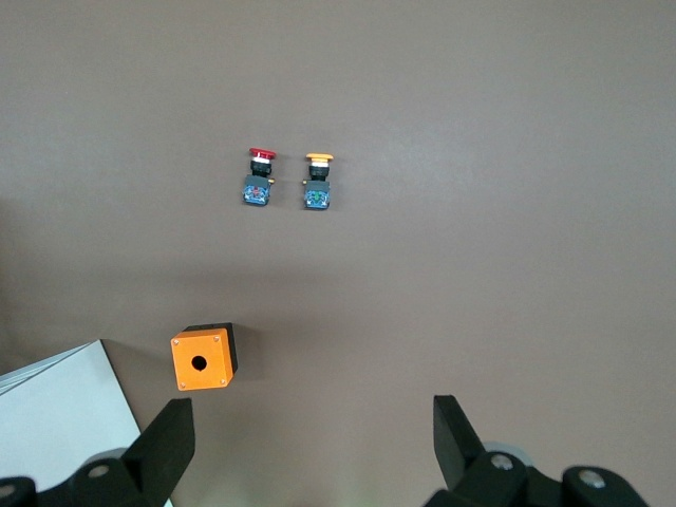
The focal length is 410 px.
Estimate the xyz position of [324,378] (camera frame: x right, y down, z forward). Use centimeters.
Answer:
(-2.5, 19.4, 64.3)

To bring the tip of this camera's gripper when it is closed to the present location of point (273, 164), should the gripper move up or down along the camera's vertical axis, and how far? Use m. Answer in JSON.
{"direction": "up", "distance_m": 0.194}

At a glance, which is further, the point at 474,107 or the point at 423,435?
the point at 423,435

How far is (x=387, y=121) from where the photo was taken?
1.946ft

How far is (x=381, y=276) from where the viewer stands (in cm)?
62.2

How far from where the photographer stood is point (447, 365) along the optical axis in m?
0.639

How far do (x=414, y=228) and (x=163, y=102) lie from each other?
41.2 centimetres

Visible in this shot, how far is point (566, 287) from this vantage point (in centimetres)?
62.1

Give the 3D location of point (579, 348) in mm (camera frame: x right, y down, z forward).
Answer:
(373, 145, 633)

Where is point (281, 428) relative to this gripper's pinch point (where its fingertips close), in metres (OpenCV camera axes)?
(-0.084, 0.218, 0.490)

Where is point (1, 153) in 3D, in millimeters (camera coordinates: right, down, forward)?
(-505, -151, 603)

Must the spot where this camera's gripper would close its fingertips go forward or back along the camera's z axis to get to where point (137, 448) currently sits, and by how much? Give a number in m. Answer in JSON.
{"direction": "back", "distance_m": 0.048}

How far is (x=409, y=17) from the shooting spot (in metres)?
0.574

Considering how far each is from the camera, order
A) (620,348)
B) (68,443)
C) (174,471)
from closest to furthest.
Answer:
(174,471) < (68,443) < (620,348)

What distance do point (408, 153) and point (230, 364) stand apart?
405 millimetres

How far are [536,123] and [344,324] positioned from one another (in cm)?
41.1

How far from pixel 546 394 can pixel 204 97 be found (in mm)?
693

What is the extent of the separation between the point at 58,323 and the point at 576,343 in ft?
2.656

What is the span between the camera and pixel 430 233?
24.14 inches

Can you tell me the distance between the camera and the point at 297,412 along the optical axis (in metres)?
0.650

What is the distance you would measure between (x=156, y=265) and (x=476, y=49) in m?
0.569

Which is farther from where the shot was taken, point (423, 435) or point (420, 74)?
point (423, 435)

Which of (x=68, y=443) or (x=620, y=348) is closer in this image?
(x=68, y=443)

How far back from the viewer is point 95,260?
622mm

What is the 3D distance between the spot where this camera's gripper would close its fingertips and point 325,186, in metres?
0.443

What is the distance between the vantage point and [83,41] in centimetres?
58.3

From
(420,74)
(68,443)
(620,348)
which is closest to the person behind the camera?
(68,443)
